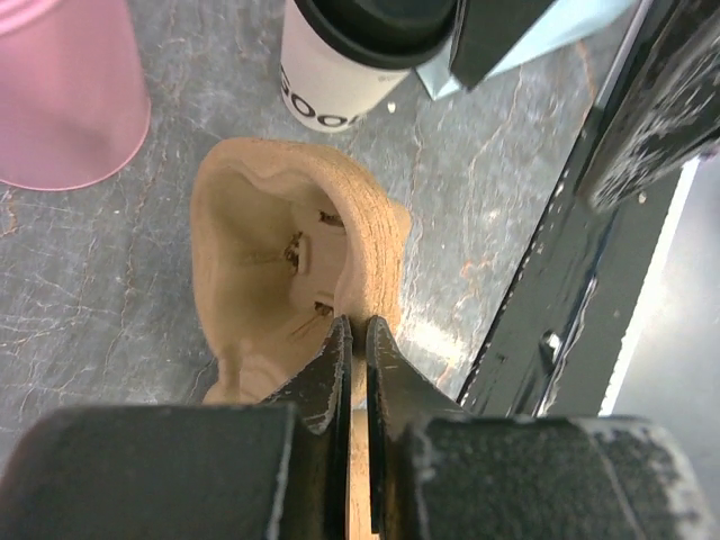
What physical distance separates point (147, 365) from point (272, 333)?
3.82 inches

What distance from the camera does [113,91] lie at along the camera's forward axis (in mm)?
203

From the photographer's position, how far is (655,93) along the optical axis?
93 mm

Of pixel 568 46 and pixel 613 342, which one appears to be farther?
pixel 568 46

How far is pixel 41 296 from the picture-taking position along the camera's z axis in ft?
0.785

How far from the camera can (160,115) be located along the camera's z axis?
10.73 inches

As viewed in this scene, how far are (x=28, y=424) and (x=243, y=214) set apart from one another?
0.163 m

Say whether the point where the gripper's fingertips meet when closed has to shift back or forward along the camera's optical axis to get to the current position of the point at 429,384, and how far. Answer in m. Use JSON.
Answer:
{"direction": "back", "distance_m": 0.058}

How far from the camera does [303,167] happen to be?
0.148 meters

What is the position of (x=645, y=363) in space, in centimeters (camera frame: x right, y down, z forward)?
(23.8, 7.9, 37.3)

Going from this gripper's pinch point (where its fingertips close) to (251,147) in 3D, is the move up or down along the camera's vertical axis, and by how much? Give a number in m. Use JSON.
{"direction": "up", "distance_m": 0.065}

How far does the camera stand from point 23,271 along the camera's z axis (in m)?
0.238

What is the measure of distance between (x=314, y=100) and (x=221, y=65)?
0.078 m

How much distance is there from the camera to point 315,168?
14.4cm

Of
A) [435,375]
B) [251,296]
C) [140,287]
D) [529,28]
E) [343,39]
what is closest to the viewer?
[529,28]

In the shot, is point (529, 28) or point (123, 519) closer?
point (123, 519)

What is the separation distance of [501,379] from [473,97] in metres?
0.222

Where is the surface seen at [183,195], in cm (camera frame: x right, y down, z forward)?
(-11.3, -4.7, 27.1)

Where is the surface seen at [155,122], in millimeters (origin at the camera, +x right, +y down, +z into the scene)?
(-131, -93, 271)

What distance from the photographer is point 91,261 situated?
0.249m

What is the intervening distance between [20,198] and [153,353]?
0.112m

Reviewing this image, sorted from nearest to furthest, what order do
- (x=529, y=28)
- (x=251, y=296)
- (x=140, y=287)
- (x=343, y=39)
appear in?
(x=529, y=28), (x=343, y=39), (x=251, y=296), (x=140, y=287)

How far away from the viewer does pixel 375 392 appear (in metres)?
0.089

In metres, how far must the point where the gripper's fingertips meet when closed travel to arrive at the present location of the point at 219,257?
0.095

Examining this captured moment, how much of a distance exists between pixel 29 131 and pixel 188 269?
10.5 centimetres

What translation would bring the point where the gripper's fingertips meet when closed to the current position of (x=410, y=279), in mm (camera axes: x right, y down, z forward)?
(33, -13, 165)

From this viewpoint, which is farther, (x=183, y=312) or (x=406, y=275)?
(x=406, y=275)
